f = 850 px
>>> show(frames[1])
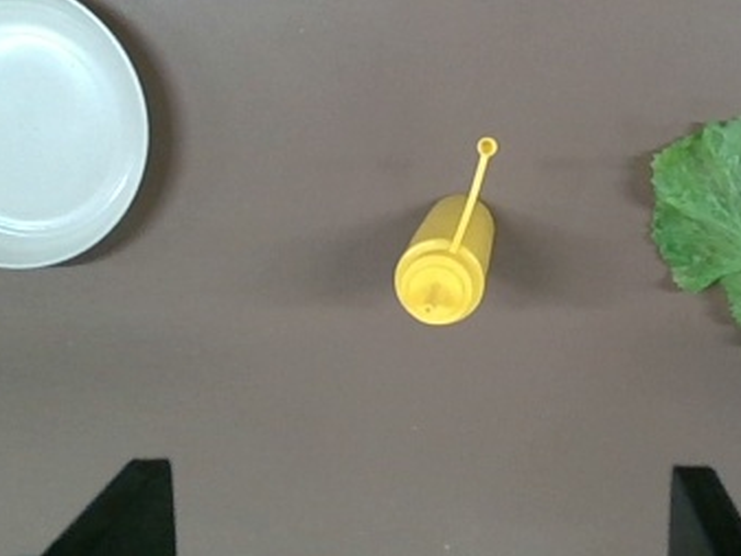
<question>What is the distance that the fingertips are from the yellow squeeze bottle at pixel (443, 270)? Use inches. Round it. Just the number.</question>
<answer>11</answer>
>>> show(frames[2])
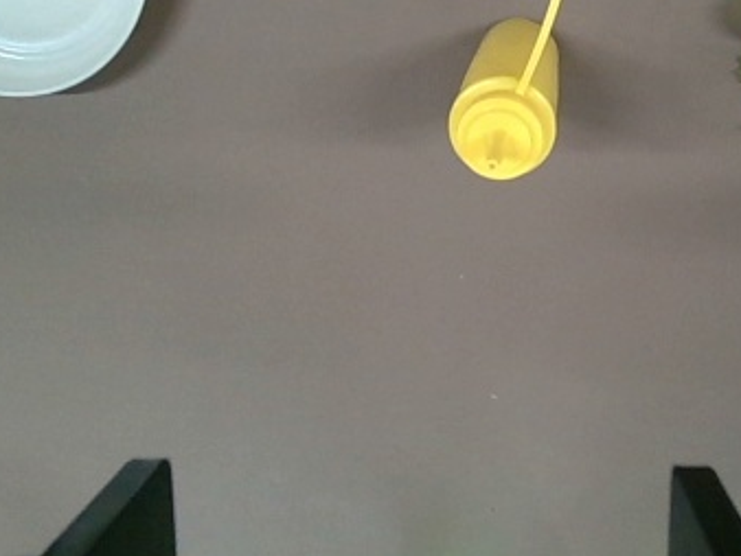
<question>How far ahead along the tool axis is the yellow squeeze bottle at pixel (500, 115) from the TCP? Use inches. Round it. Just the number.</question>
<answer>8</answer>
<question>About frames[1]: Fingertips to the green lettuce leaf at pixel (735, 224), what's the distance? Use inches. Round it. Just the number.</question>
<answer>17</answer>
